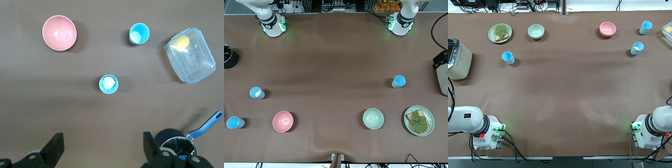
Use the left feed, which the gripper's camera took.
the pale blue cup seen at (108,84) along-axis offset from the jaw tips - 439 mm.
